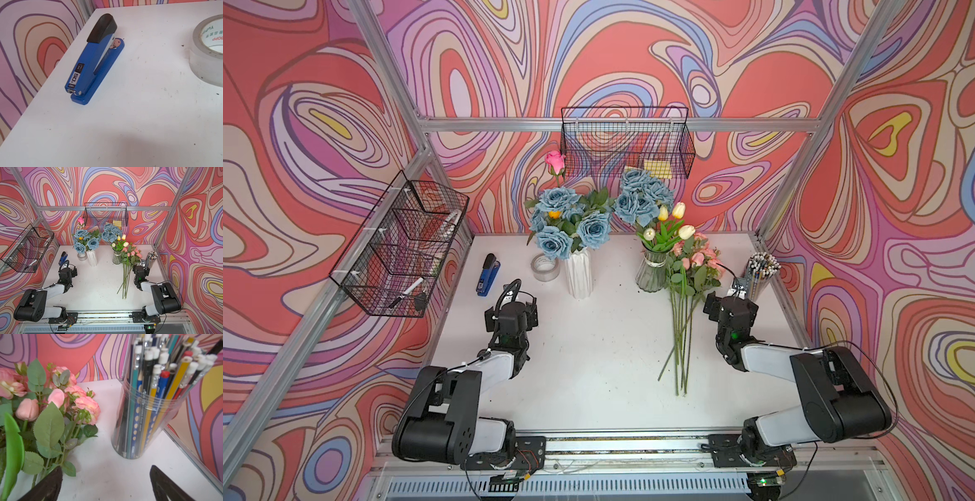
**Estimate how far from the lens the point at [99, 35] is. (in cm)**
26.7 cm.

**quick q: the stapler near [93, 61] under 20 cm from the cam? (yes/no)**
No.

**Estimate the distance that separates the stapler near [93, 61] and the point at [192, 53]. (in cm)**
15.0 cm.

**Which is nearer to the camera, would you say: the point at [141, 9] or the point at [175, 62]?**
The point at [175, 62].

